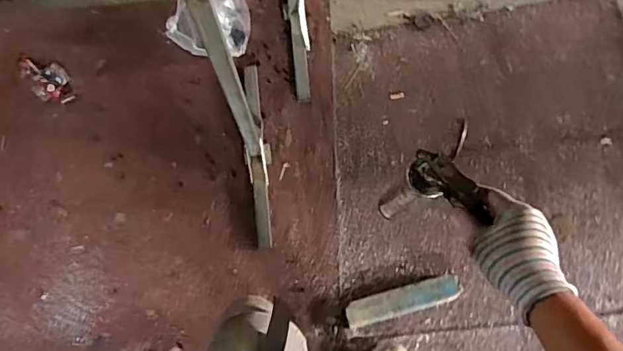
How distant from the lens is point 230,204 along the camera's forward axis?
1600mm

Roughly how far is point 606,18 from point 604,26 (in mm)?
30

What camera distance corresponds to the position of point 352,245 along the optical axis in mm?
1550

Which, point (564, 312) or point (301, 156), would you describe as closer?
point (564, 312)

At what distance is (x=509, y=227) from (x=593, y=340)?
0.124m

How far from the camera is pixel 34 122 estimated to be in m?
1.681

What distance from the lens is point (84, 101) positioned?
67.37 inches

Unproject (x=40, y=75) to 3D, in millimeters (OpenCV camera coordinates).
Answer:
(-928, -342, 1729)

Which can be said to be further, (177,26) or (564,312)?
(177,26)

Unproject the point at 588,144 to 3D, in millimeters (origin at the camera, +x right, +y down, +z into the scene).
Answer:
(876, -97, 1602)

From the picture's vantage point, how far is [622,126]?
5.351 ft

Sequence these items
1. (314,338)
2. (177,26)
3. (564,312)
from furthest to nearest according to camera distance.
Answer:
(177,26) > (314,338) > (564,312)

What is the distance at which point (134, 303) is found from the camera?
157.0cm

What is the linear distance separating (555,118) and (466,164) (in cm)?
32.4

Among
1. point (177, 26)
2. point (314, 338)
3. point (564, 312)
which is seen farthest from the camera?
point (177, 26)

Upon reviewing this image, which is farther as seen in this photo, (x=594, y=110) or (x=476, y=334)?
(x=594, y=110)

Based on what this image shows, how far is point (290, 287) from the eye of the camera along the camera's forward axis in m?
1.514

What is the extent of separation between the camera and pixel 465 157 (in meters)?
1.643

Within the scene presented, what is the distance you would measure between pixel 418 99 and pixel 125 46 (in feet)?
3.313

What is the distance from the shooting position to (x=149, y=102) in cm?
169.8

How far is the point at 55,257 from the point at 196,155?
1.802 feet

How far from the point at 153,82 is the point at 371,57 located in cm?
73.9

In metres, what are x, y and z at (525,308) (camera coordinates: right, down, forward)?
(0.203, 0.127, 0.481)
